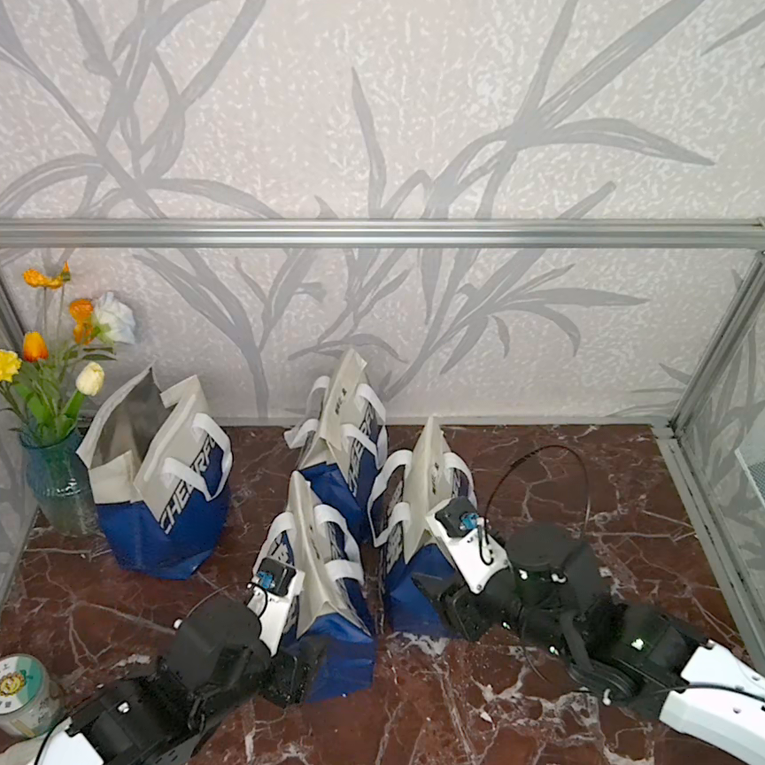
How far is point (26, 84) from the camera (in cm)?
82.5
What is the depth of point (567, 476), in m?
1.16
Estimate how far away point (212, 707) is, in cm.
58.5
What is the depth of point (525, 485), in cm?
113.9
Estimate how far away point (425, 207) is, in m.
0.96
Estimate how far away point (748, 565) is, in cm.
108.8
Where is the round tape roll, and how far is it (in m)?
(16, 693), 0.815 m
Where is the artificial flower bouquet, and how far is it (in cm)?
(44, 386), 93.2 cm
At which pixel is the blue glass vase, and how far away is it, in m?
(58, 477), 0.989 m
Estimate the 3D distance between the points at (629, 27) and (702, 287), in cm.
42.9
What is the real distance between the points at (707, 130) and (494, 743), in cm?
86.8
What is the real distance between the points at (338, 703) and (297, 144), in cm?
76.6
